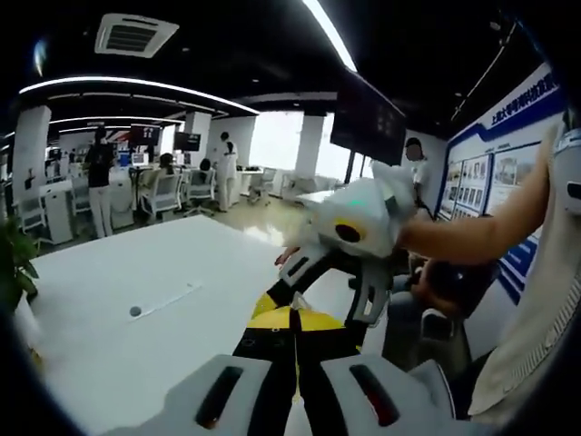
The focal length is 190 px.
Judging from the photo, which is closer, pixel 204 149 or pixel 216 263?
pixel 216 263

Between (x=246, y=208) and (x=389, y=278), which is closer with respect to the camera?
(x=389, y=278)

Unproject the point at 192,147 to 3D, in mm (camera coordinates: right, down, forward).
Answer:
(-1962, -1354, 3117)

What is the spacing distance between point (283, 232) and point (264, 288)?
2.572 meters

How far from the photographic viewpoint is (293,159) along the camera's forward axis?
5039 millimetres

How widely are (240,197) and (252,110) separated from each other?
2.772m

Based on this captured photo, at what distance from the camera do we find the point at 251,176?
15.092 ft

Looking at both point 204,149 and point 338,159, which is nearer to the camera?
point 338,159

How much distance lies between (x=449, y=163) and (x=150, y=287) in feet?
15.656

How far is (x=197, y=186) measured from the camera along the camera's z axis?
2.880 metres

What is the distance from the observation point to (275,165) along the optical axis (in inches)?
207.27

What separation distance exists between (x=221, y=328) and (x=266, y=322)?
433 mm

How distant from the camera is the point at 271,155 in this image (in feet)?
17.307

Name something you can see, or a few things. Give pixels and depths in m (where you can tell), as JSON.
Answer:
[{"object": "thin strip", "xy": [168, 300], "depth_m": 0.443}, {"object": "pouch", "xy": [298, 302]}]

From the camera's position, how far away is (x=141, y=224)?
229.2 centimetres

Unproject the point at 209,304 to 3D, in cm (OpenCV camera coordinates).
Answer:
(-25.0, 25.2, 48.2)

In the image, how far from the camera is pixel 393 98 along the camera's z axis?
2.680 m

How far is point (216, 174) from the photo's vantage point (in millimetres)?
3254
